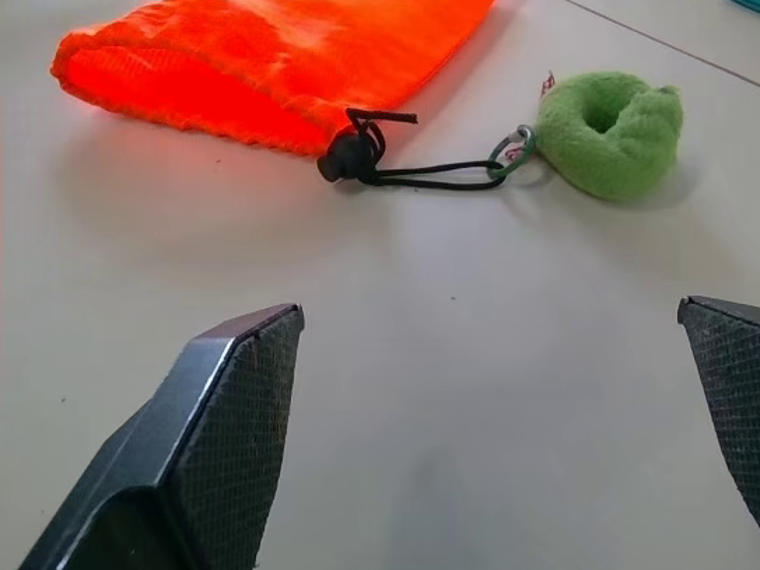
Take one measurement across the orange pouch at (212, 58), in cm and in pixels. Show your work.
Actual size ≈ 16.6 cm
Edges: (55, 58), (448, 58)
Apparent size = 448 - 55 = 393 px
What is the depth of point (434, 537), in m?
0.127
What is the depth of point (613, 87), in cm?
21.7
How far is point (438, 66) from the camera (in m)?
0.266
